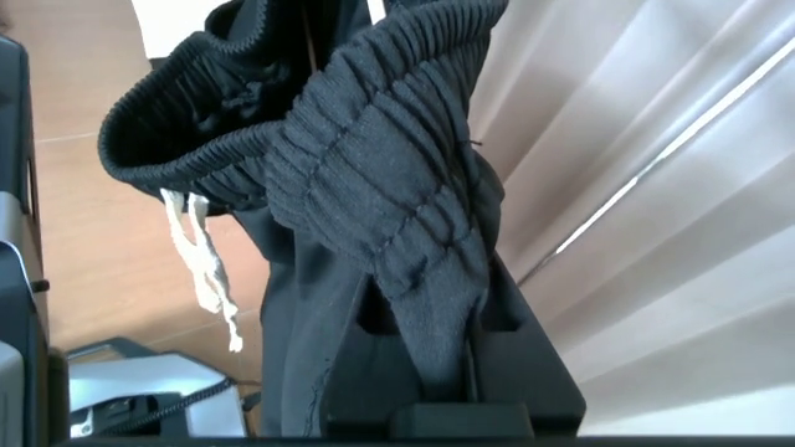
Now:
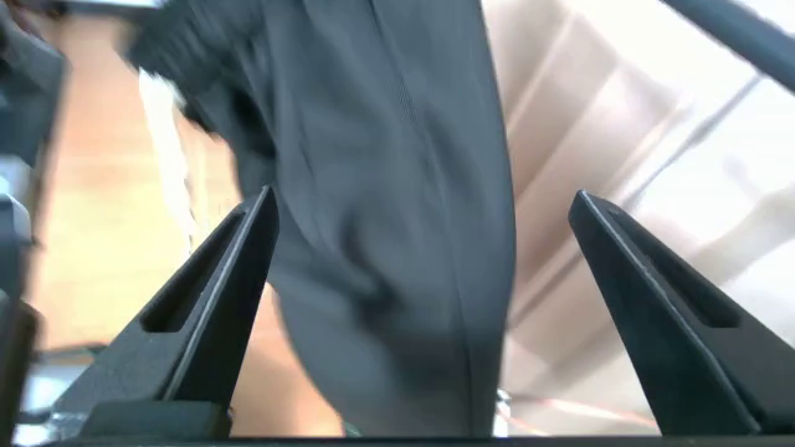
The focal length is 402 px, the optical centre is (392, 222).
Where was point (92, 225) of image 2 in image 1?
[83, 208]
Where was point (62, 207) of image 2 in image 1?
[48, 192]
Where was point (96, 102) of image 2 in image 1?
[60, 69]
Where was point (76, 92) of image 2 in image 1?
[35, 59]
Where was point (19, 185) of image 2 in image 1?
[12, 220]
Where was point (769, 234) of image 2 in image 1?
out of view
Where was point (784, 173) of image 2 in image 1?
out of view
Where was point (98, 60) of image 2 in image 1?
[52, 18]
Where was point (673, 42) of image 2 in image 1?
out of view
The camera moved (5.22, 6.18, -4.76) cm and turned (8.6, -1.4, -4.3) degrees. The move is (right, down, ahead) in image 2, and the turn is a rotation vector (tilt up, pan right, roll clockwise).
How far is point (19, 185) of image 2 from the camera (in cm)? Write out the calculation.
Match in image 1: (12, 220)
Lens distortion: small
Corrected for the turn = (12, 220) rotated by (-8.6, 1.4, 4.3) degrees = (27, 252)
Shift in y = 252 - 185 = 67 px
Pixels from centre = 252 - 222 = 30 px
Depth = (focal length · move down - pixels from centre · move ahead) / shift = (402 · 6.18 - 30 · (-4.76)) / 67 = (2484.36 - (-142.8)) / 67 = 2627.16 / 67 = 39.2 cm
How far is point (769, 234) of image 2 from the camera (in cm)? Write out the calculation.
Match in image 1: out of view, so can't triangulate
Depth by eye ≈ 54.1 cm
